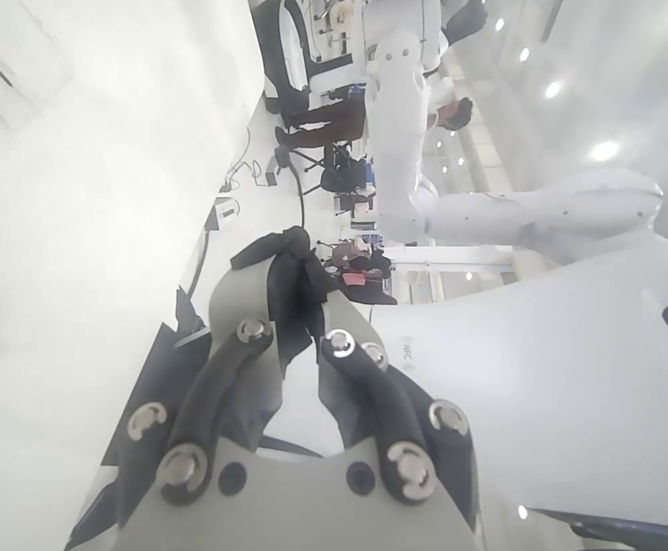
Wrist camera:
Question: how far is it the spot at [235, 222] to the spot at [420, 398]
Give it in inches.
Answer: about 77.2 inches

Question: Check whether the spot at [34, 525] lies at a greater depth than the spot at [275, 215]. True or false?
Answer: false

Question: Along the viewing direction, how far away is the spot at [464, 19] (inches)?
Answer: about 78.8 inches

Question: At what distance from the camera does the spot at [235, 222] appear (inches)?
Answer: about 74.0 inches

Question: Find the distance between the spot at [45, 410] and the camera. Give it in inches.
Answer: about 7.5 inches

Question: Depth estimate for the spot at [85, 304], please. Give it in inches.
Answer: about 8.6 inches

